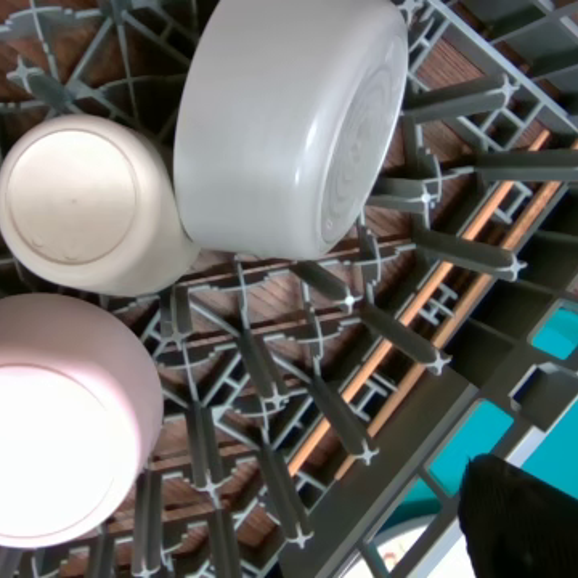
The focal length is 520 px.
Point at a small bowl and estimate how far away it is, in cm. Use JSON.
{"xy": [85, 201], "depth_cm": 17.3}
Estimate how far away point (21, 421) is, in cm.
21.3
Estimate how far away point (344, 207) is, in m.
0.20
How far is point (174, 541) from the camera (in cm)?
31.7
